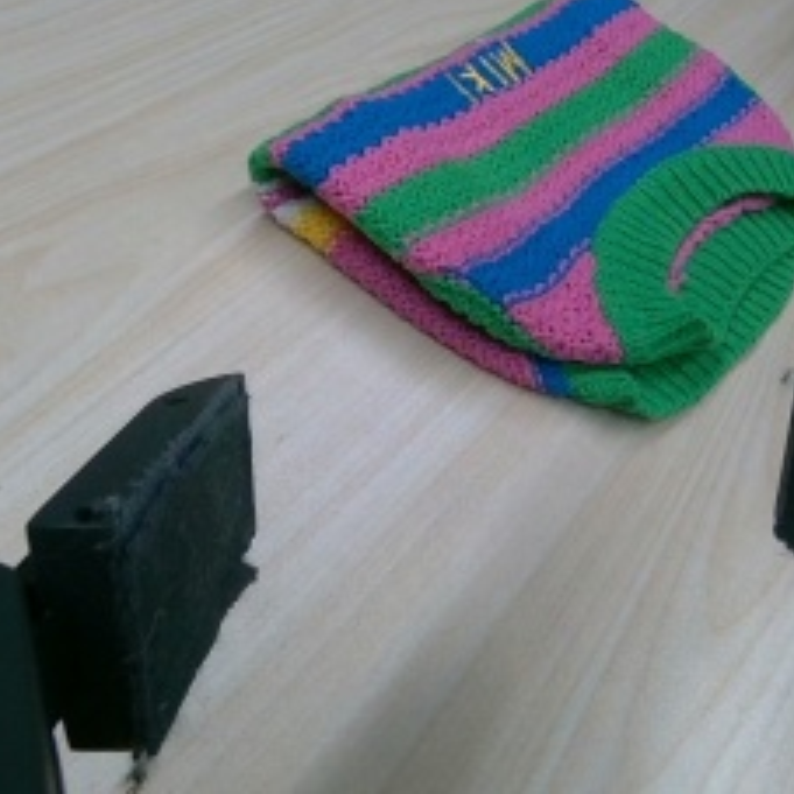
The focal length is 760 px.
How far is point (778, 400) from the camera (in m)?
0.210
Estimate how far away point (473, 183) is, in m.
0.214
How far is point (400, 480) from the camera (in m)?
0.177
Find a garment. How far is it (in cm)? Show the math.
Position in the image: (561, 190)
Endpoints: (408, 73), (758, 336)
Size in the image = √((758 - 408)² + (336 - 73)²) = 438 px
Real size ≈ 13.1 cm
Distance = focal length · real size / size in the image = 760 · 13.1 / 438 = 22.7 cm
